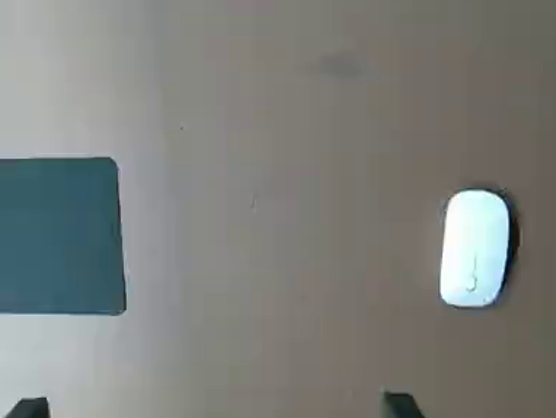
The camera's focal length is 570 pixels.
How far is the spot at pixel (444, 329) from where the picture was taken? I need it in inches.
Approximately 22.2 inches.
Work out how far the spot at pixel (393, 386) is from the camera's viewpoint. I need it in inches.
Estimated at 22.7 inches.
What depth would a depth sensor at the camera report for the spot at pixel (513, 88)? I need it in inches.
Looks like 20.7 inches.
